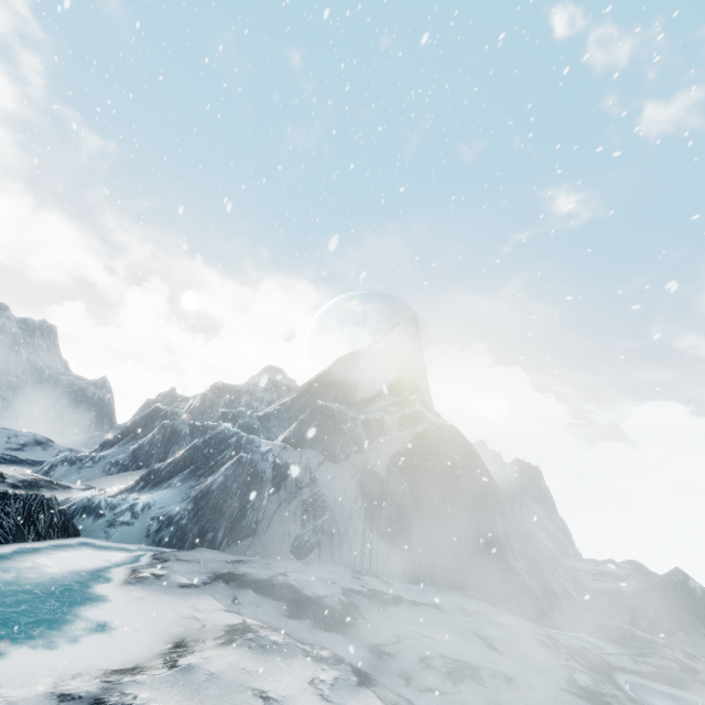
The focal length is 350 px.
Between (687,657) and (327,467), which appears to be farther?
(327,467)

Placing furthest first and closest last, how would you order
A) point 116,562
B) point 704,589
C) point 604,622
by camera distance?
point 704,589 → point 604,622 → point 116,562

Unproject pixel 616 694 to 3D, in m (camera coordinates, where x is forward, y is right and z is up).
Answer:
(9.25, 6.92, -8.98)

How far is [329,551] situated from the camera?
55.9ft

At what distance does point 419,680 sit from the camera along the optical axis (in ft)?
24.6

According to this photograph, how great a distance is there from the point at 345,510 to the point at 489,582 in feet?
27.1

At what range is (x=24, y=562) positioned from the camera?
33.5 feet

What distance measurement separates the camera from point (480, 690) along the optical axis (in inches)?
304

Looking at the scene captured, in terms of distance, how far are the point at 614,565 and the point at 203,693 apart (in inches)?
2251

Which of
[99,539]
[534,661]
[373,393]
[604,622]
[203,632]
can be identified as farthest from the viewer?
[373,393]

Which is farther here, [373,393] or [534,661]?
[373,393]

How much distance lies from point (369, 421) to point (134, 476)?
17.7 meters

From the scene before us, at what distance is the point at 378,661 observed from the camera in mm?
8156

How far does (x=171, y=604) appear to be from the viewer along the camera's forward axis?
898cm

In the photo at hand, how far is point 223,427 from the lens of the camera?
22.0m

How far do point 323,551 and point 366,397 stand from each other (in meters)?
26.4

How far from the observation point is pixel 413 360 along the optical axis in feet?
173

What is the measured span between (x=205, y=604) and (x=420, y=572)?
1213cm

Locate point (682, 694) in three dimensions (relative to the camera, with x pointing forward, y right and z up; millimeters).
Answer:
(11750, 10997, -11401)

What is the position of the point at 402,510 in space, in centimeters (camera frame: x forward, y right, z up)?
(2081, 296, -933)

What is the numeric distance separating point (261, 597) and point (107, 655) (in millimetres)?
4597

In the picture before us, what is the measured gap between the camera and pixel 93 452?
2844 centimetres

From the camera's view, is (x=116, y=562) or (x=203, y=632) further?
(x=116, y=562)
